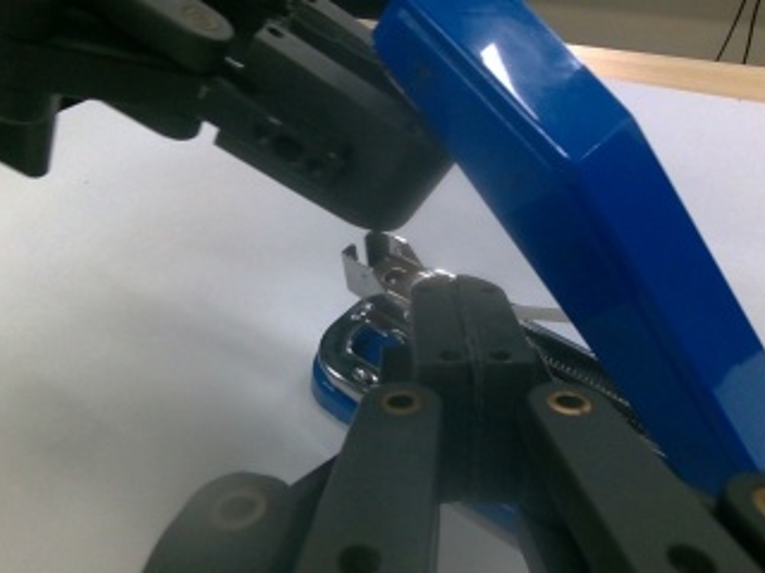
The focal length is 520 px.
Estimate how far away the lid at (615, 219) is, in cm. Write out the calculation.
True span ≈ 2.7 cm
Opposite edges: (539, 274), (667, 182)
Span in pixels = √((667 - 539)² + (274 - 182)²) = 158 px
Distance = focal length · true span / span in pixels = 520 · 2.7 / 158 = 8.9 cm
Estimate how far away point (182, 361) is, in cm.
17.9
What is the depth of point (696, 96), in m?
0.265
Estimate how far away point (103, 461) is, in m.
0.153
